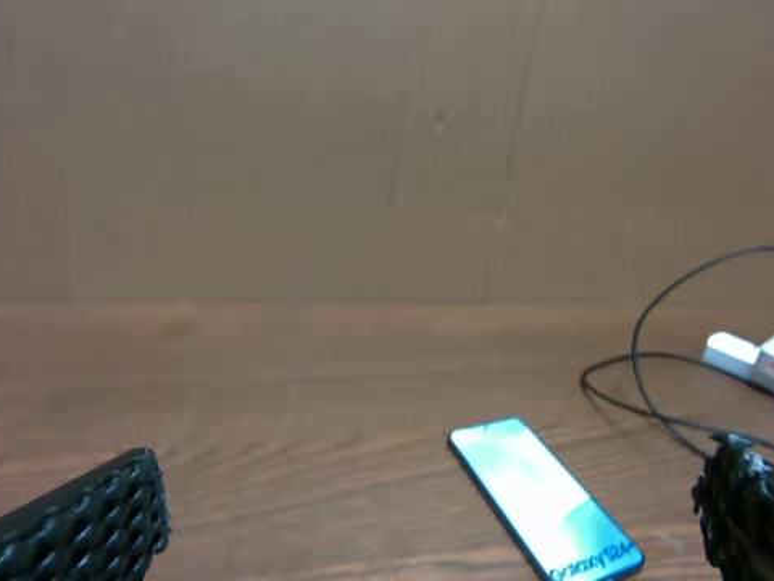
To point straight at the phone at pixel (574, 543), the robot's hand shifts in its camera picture down.
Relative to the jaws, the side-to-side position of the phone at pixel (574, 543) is 107 mm right.
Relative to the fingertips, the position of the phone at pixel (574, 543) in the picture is lower.
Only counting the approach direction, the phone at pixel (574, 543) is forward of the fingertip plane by 173 mm.
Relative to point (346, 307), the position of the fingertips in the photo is lower.
